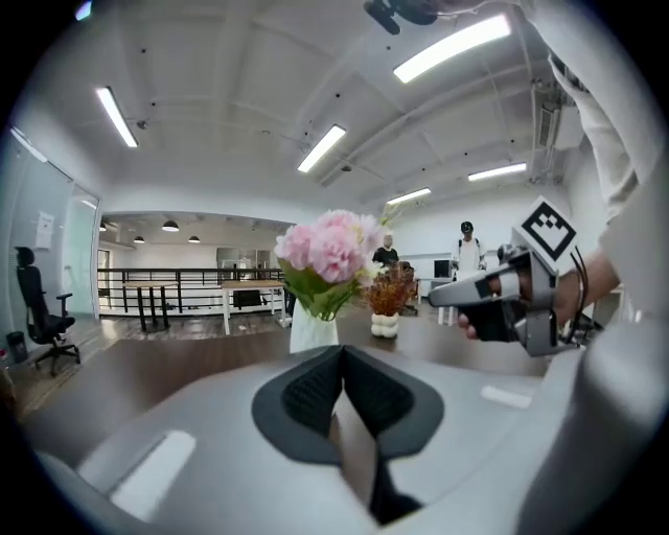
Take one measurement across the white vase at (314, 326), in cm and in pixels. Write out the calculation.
Physical size ≈ 5.8 cm
Edges: (292, 326), (336, 326)
Apparent size = 336 - 292 = 44 px
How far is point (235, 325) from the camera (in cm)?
235.2
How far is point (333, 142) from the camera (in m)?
1.867
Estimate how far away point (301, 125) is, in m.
2.266
